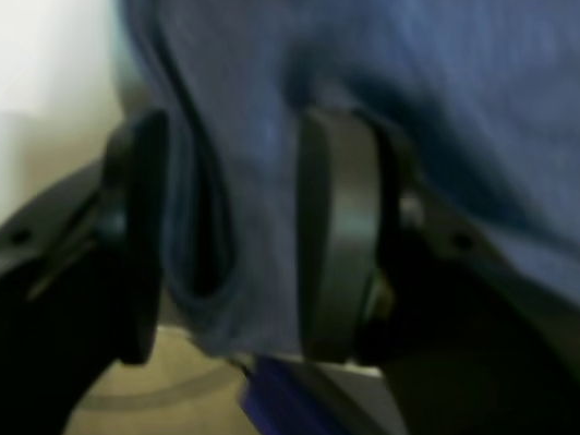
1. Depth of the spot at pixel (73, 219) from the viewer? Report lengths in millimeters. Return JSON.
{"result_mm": 86}
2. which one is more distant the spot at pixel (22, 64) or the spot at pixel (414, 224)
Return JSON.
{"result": "spot at pixel (22, 64)"}
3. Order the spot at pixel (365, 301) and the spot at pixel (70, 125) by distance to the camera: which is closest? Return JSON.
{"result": "spot at pixel (365, 301)"}
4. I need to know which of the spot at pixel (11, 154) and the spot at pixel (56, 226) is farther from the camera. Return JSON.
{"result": "spot at pixel (11, 154)"}
